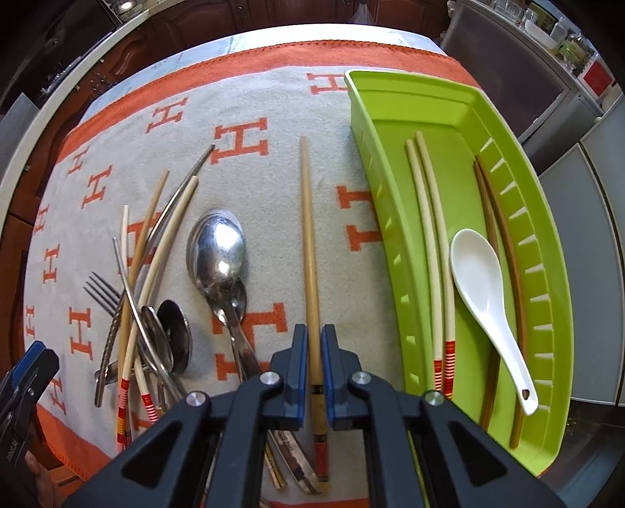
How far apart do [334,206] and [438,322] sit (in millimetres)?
94

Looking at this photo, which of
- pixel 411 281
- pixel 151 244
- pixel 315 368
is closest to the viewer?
pixel 411 281

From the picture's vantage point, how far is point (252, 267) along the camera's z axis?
13.9cm

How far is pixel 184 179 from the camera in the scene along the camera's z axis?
0.156 metres

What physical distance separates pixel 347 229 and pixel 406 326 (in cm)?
6.6

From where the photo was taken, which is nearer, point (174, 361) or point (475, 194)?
point (174, 361)

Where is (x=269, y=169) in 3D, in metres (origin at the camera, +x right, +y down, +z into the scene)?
(-0.031, -0.069, 0.154)

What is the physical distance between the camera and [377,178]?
12.3cm

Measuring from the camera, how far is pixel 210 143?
163mm

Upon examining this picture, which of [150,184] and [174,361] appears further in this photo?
[150,184]

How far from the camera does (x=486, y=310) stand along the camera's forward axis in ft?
0.385

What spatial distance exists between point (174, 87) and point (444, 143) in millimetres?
304

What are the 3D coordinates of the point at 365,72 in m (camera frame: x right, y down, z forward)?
(0.035, -0.134, 0.118)

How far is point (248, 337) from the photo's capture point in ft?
0.428

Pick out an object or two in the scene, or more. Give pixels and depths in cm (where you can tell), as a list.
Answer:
- large metal spoon (217, 250): 13.3 cm
- white ceramic spoon (480, 281): 12.4 cm
- green tray (390, 195): 10.1 cm
- fork (102, 293)
- tan bamboo chopstick (308, 234): 14.1 cm

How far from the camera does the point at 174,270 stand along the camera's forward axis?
140 millimetres

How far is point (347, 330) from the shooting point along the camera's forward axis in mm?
130

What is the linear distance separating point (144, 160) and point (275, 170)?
0.136m
